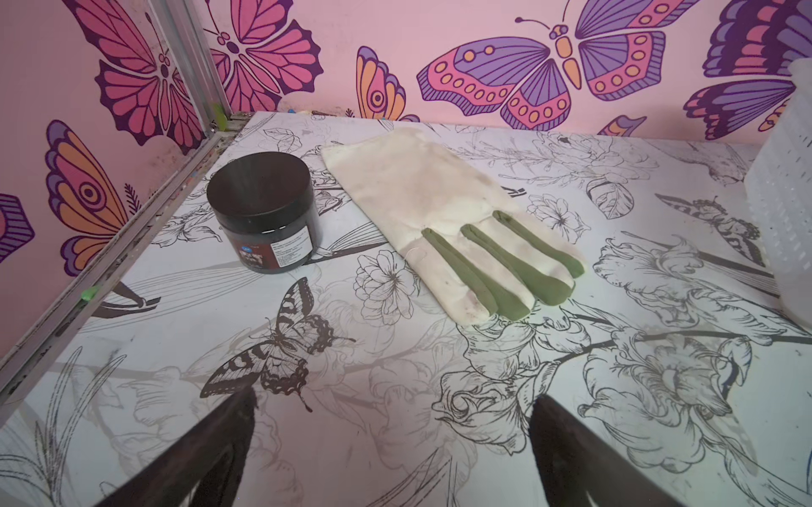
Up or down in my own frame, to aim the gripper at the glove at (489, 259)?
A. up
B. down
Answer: B
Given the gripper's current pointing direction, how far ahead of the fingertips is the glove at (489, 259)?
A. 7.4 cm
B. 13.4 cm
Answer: B
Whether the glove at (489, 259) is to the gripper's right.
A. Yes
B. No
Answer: A
